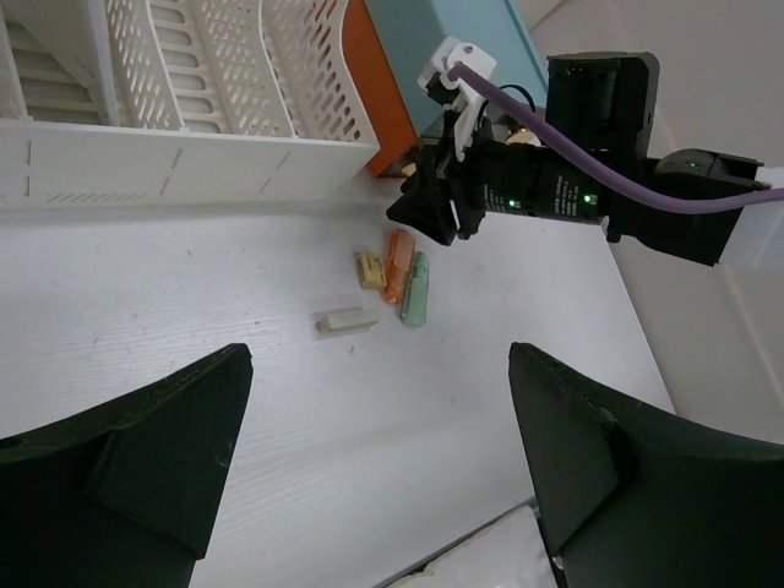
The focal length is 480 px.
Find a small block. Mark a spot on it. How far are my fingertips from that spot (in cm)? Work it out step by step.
Where the fingertips would meet: pixel (376, 353), depth ≈ 14.9 cm
Small block: pixel (363, 317), depth ≈ 42.0 cm
Ahead = object depth − fingertip depth = 42.0 − 14.9 = 27.1 cm
Right of the fingertips ≈ -2.2 cm
Down from the fingertips ≈ -0.1 cm
Straight-line distance = √(ahead² + right² + down²) = √(27.1² + (-2.2)² + (-0.1)²) = 27.2 cm
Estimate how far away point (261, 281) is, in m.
0.392
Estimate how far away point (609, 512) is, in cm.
8.1
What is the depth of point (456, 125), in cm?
37.0
